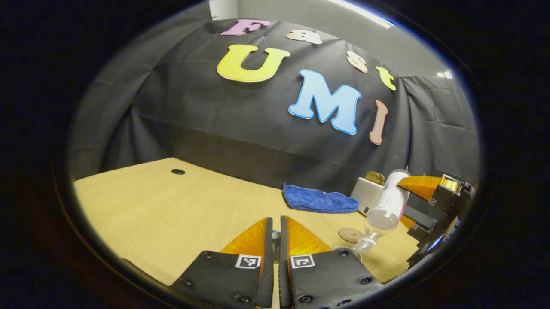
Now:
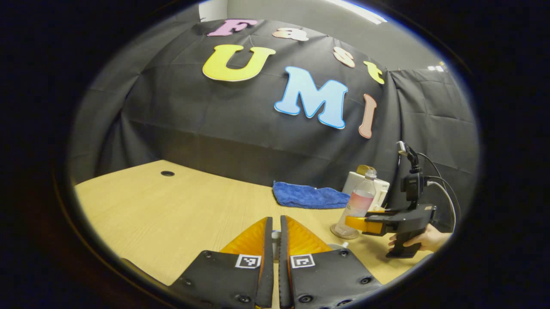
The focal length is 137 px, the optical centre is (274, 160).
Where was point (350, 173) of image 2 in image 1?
[359, 179]
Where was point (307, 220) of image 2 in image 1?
[315, 224]
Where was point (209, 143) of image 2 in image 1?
[222, 144]
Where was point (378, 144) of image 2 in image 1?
[387, 151]
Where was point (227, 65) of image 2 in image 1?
[242, 65]
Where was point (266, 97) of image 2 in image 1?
[280, 99]
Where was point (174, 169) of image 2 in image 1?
[185, 168]
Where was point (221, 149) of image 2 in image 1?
[233, 149]
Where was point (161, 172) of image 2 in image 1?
[172, 170]
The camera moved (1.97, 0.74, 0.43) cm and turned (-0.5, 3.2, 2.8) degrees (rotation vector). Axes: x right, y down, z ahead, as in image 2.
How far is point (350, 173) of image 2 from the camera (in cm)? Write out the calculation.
Same point in image 1: (359, 179)
Lens distortion: too large to triangulate
Depth ≈ 64.4 cm
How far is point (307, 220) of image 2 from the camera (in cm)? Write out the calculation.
Same point in image 1: (315, 224)
Lens distortion: too large to triangulate
Depth ≈ 37.0 cm
